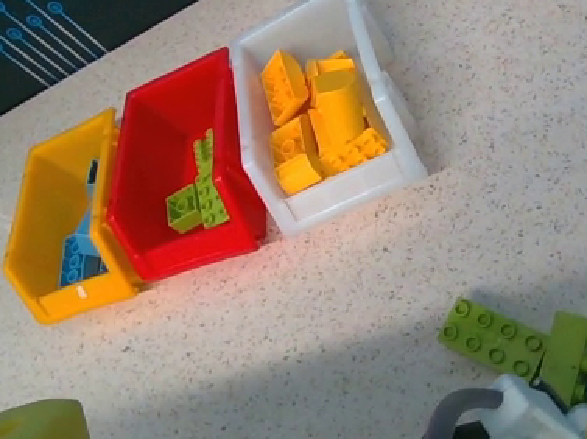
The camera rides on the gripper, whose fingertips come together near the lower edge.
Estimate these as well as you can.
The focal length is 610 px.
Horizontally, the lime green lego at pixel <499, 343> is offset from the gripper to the right.
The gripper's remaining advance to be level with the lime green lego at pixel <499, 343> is 0.223 m.
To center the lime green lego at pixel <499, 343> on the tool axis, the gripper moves 0.102 m right and 0.166 m down.
